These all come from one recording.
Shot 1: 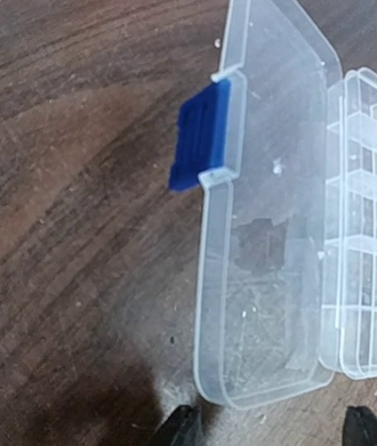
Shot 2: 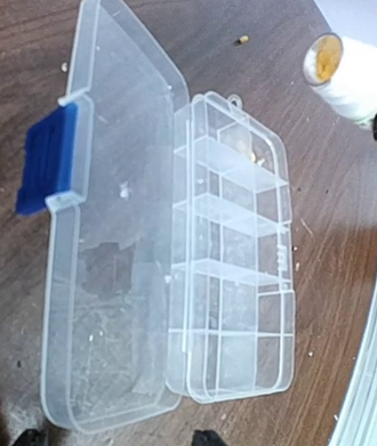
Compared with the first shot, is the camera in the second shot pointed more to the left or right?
right
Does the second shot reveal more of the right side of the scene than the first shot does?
yes
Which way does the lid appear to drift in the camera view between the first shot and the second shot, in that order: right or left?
left
